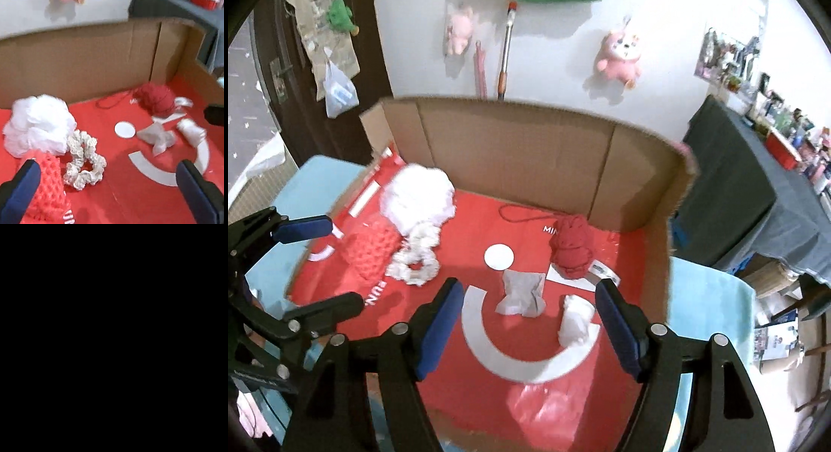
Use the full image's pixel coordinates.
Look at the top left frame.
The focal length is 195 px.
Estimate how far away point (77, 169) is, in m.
0.222
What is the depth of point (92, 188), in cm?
22.6
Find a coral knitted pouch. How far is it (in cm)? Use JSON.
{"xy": [47, 181], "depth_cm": 18.2}
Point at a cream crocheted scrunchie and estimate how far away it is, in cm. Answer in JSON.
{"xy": [84, 163], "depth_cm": 24.2}
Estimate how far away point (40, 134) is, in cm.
21.5
